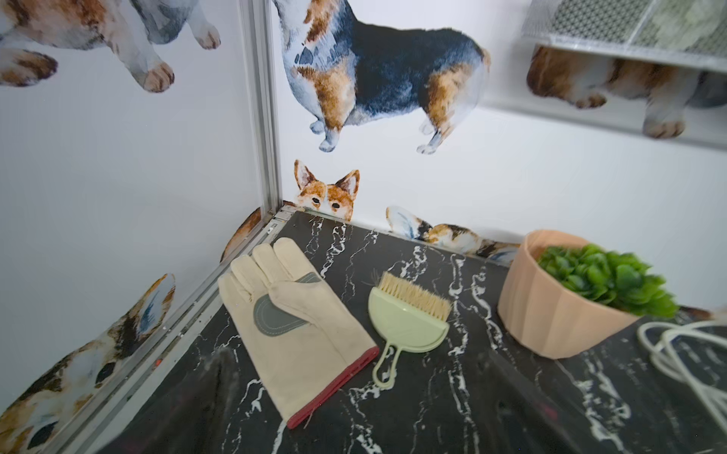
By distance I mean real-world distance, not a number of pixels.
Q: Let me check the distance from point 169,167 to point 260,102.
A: I'd say 20.1 cm.
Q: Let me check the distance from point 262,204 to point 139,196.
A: I'd say 25.0 cm.
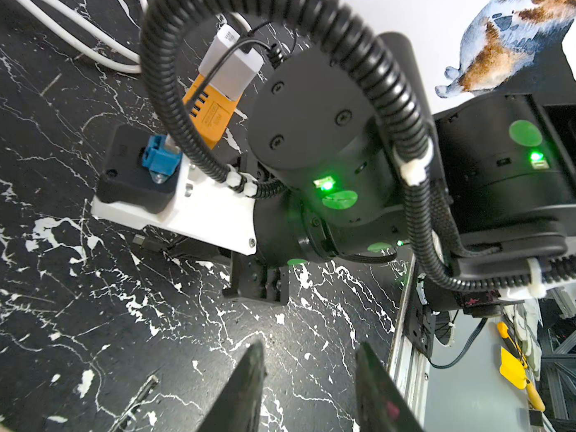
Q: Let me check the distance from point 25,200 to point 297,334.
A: I'd say 26.3 cm.
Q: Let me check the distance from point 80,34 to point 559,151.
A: I'd say 38.3 cm.
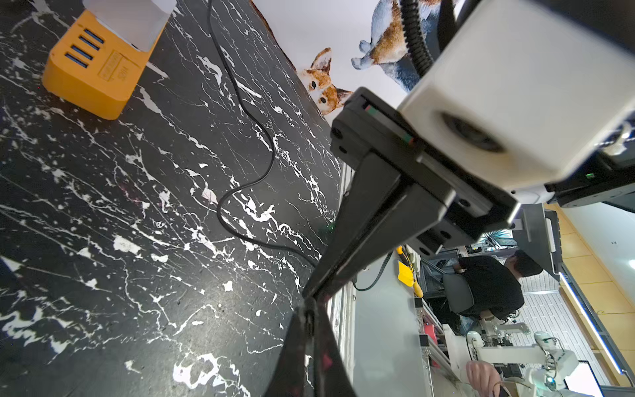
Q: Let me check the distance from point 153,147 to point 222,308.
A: I'd say 17.2 cm.
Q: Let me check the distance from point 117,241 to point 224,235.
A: I'd say 9.9 cm.
